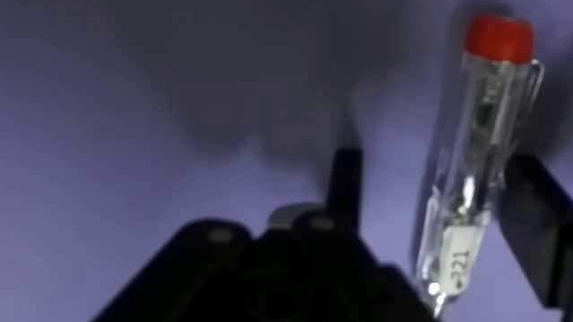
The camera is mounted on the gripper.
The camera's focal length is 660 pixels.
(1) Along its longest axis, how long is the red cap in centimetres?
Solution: 1.4 cm, roughly.
